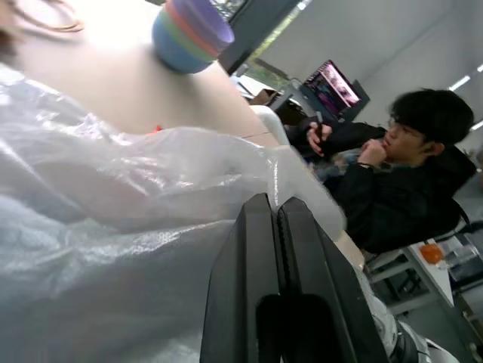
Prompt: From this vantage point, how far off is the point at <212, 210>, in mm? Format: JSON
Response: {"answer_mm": 107}

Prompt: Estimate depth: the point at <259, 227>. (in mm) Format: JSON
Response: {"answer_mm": 76}

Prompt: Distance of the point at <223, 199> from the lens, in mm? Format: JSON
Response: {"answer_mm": 108}

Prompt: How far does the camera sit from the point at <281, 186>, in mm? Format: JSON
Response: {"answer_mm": 103}

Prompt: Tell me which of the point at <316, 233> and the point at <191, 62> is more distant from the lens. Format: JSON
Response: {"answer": "point at <191, 62>"}

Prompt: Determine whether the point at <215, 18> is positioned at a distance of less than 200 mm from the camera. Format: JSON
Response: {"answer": false}

